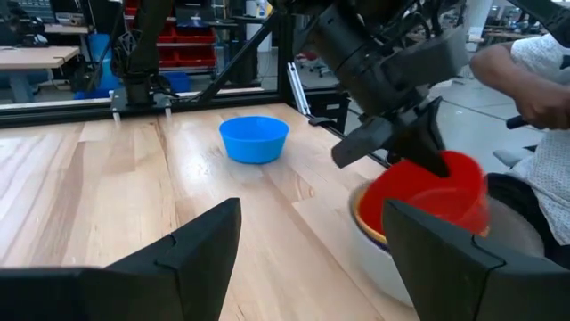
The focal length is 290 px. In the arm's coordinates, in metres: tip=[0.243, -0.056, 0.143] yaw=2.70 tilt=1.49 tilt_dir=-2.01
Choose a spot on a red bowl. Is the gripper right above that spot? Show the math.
Red bowl: at (442, 193)
Spot straight below the gripper: below the image
Offset right in the image ≈ 0.150 m
Offset up in the image ≈ 0.165 m
Image right, in the arm's axes = (cos(yaw), sin(yaw)) = (cos(2.70), sin(2.70)) = (-0.904, 0.427)
Image up, in the arm's axes = (-sin(yaw), cos(yaw)) = (-0.427, -0.904)
Move = offset right · image right + offset up · image up = 0.150 · (-0.904, 0.427) + 0.165 · (-0.427, -0.904) = (-0.206, -0.085) m
Goal = tip + move = (0.243, -0.056) + (-0.206, -0.085) = (0.037, -0.141) m
Distance to move = √((-0.206)² + (-0.085)²) = 0.223 m
Lined up (within 0.02 m)? 0.223 ≥ 0.02, so no
